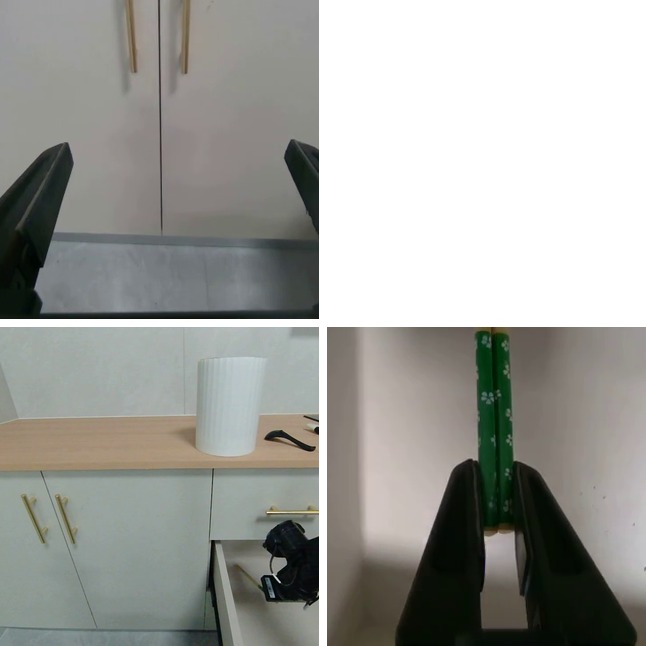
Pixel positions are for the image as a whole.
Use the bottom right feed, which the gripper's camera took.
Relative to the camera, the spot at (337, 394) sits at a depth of 19.4 centimeters.
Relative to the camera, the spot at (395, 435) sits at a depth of 22.8 centimeters.
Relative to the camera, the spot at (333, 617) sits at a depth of 23.5 centimeters.
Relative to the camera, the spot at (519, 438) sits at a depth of 22.0 centimeters.
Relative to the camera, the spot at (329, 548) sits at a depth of 21.6 centimeters.
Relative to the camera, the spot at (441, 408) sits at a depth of 21.7 centimeters.
